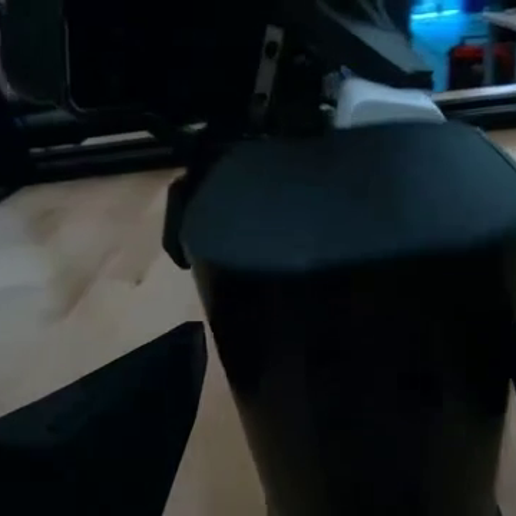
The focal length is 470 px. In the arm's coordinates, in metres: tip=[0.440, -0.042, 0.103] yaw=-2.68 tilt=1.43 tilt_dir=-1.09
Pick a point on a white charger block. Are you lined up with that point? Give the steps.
White charger block: at (373, 102)
Going straight down, the gripper lands: below the picture
Gap right in the picture ≈ 0.010 m
Gap up in the picture ≈ 0.038 m
Picture right, in the arm's axes = (cos(yaw), sin(yaw)) = (cos(-2.68), sin(-2.68)) = (-0.895, -0.445)
Picture up, in the arm's axes = (-sin(yaw), cos(yaw)) = (0.445, -0.895)
Move = gap right · picture right + gap up · picture up = 0.010 · (-0.895, -0.445) + 0.038 · (0.445, -0.895) = (0.008, -0.038) m
Target = tip + move = (0.440, -0.042) + (0.008, -0.038) = (0.448, -0.080) m
Length of the move = √(0.008² + (-0.038)²) = 0.039 m
Lined up (within 0.02 m)? 0.039 ≥ 0.02, so no
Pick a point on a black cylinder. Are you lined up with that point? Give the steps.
Black cylinder: at (354, 235)
Going straight down, the gripper lands: below the picture
Gap right in the picture ≈ 0.000 m
Gap up in the picture ≈ -0.021 m, ignoring height (the point only appears above the landing spot because of the viewpoint)
Picture right, in the arm's axes = (cos(yaw), sin(yaw)) = (cos(-2.68), sin(-2.68)) = (-0.895, -0.445)
Picture up, in the arm's axes = (-sin(yaw), cos(yaw)) = (0.445, -0.895)
Move = gap right · picture right + gap up · picture up = 0.000 · (-0.895, -0.445) + (-0.021) · (0.445, -0.895) = (-0.009, 0.019) m
Target = tip + move = (0.440, -0.042) + (-0.009, 0.019) = (0.431, -0.023) m
Length of the move = √((-0.009)² + 0.019²) = 0.021 m
Lined up (within 0.02 m)? 0.021 ≥ 0.02, so no
